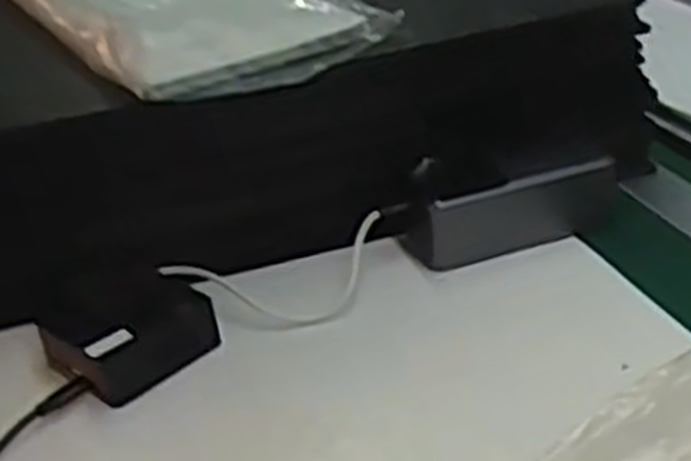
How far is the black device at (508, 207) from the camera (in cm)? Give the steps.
Edges: (413, 215), (612, 207)
Physical span ≈ 13.0 cm
Span in pixels = sqrt((612 - 413)^2 + (215 - 207)^2) = 199 px
Focal length ≈ 1080 px
Depth = focal length * physical span / span in pixels = 1080 * 13.0 / 199 = 70.6 cm
